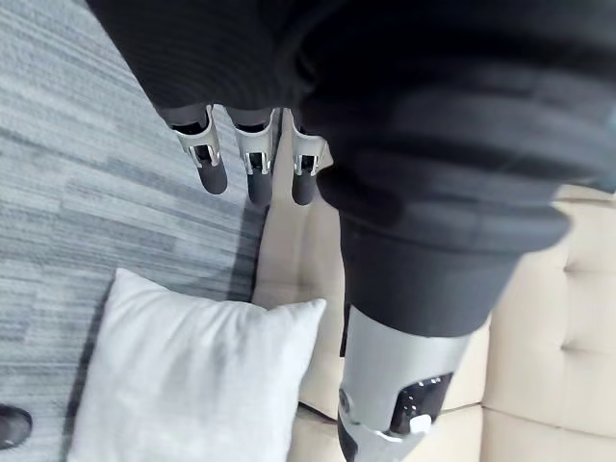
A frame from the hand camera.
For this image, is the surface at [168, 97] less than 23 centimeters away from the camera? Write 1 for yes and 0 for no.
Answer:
1
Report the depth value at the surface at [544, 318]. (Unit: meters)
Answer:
~0.797 meters
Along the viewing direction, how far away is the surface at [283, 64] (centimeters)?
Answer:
~6.8 centimeters
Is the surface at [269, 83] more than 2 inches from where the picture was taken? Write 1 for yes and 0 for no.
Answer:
1
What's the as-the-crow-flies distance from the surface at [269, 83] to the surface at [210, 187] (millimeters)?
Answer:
~104 millimeters
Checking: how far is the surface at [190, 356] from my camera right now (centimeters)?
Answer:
~43.5 centimeters
